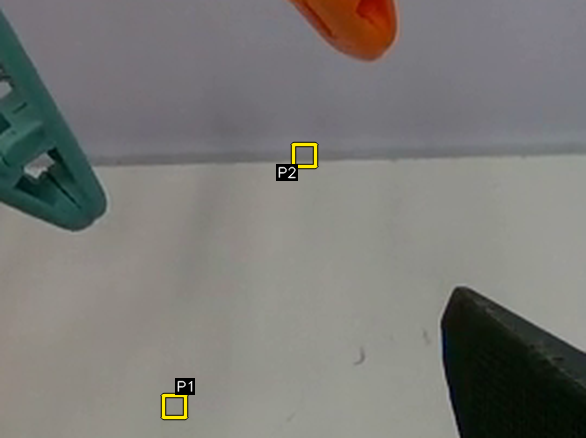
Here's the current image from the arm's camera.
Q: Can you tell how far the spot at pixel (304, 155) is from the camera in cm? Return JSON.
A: {"value_cm": 69.1}
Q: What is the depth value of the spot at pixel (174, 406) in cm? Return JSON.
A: {"value_cm": 48.9}
